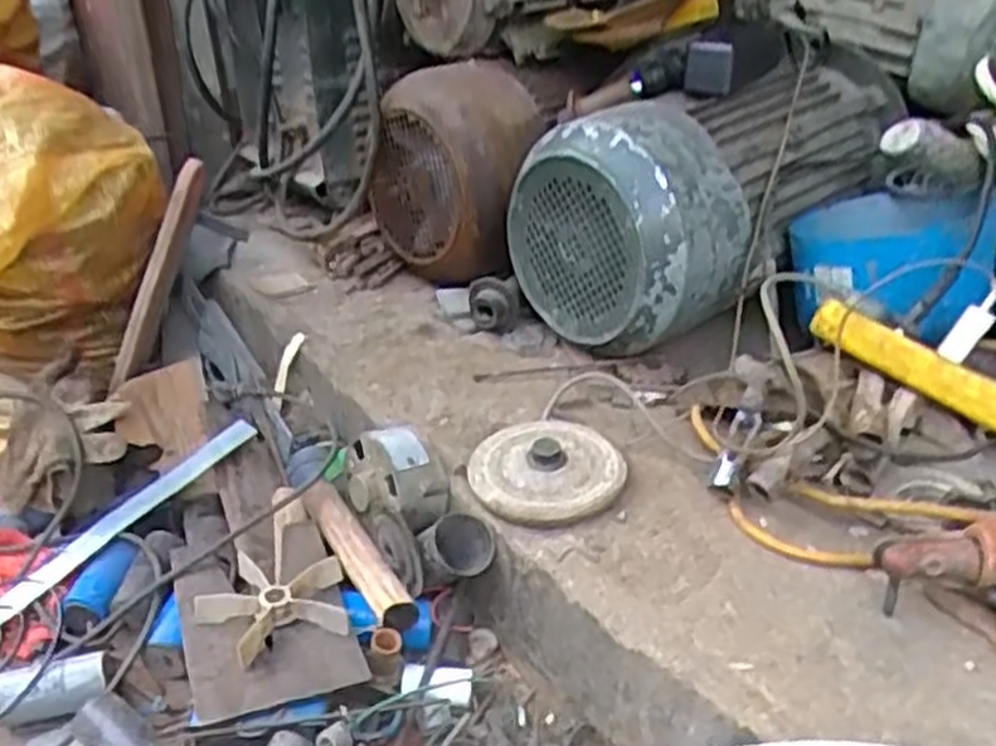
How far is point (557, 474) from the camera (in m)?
0.88
